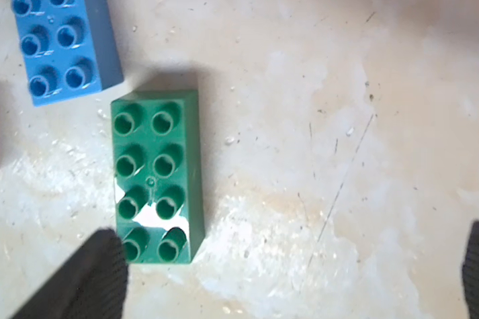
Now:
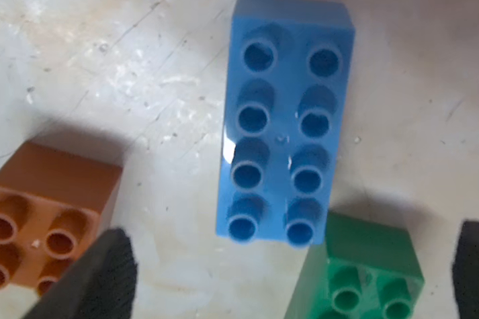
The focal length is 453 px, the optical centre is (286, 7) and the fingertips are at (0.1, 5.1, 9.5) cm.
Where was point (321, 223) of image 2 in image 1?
[94, 74]
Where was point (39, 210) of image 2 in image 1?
out of view
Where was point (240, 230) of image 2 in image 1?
[38, 89]
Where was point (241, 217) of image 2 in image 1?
[36, 78]
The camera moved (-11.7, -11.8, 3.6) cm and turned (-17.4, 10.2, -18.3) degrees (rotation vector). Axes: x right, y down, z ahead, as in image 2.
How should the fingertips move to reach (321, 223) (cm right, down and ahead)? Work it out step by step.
In image 1: (94, 74)
Lens distortion: small
Without the rotation = (94, 74) rotated by (17.4, -10.2, 18.3) degrees = (-5, -149)
Parallax in y = -149 - 223 = -372 px
Pixels from centre = -149 - 7 = -156 px
Depth = (focal length × move down - pixels from centre × move ahead) / parallax = (453 × (-11.8) - (-156) × 3.6) / (-372) = (-5345.4 - (-561.6)) / (-372) = -4783.8 / (-372) = 12.9 cm
Right of the camera ≈ 1.0 cm
Down from the camera ≈ 5.7 cm
Offset = (right, down, depth) - fingertips = (1.0, 5.7, 12.9) - (0.1, 5.1, 9.5) = (0.9, 0.6, 3.4) cm
If I closed now, would that point be between the fingertips? no
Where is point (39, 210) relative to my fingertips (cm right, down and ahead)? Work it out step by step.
In image 1: out of view, so can't triangulate
Depth ≈ 12.7 cm
Right of the camera ≈ -6.9 cm
Down from the camera ≈ 5.3 cm
Offset = (right, down, depth) - fingertips = (-6.9, 5.3, 12.7) - (0.1, 5.1, 9.5) = (-7.0, 0.2, 3.2) cm
If I closed now, would that point be between the fingertips? no
